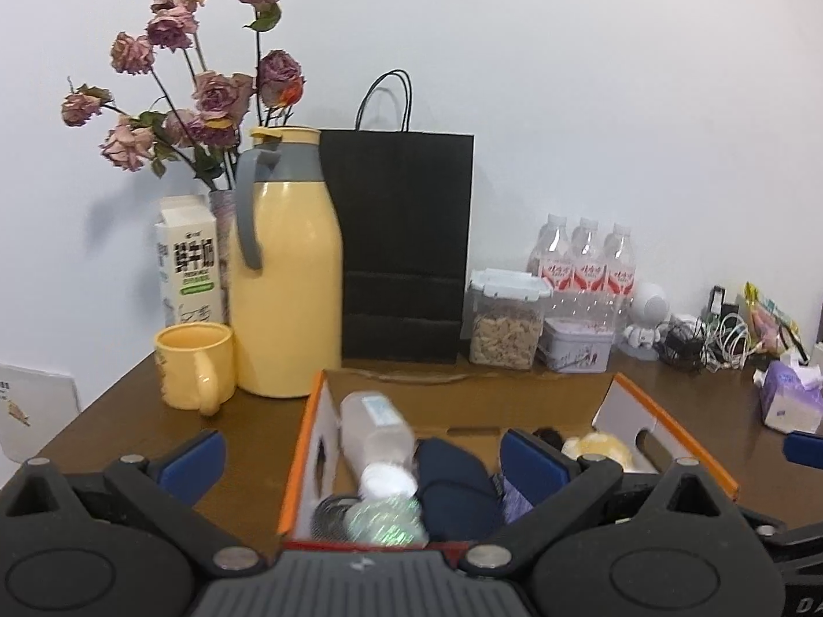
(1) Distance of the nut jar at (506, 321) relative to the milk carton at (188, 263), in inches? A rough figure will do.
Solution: 18
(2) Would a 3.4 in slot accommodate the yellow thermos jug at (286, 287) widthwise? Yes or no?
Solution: No.
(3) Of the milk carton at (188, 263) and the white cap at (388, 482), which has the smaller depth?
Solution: white cap
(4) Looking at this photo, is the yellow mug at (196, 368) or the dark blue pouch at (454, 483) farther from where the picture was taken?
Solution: yellow mug
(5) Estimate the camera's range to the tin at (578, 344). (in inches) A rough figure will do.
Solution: 23
